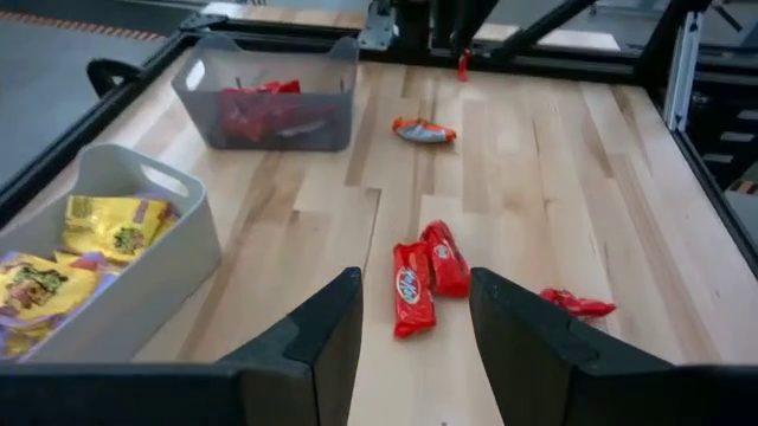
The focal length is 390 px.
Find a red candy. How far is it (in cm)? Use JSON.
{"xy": [415, 318], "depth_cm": 30.6}
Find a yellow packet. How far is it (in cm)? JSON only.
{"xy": [111, 223], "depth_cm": 32.6}
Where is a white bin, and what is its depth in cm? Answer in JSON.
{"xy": [103, 333], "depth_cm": 25.6}
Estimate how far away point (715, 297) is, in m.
0.340
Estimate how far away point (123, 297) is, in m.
0.259
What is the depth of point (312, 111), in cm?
41.6
